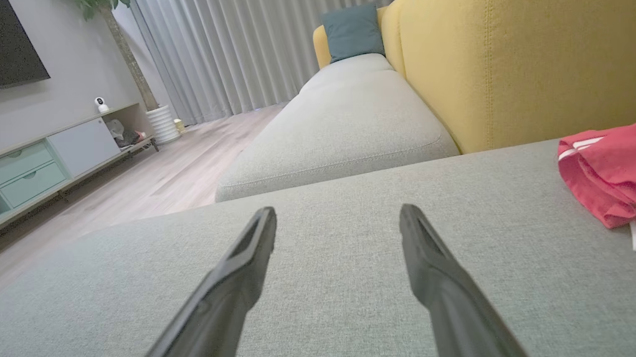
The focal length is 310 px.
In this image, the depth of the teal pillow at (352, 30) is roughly 102.9 inches.
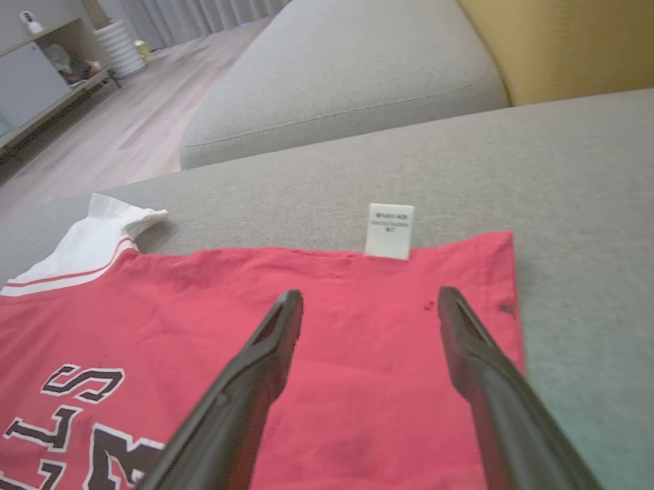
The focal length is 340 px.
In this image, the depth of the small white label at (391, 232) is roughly 8.1 inches.
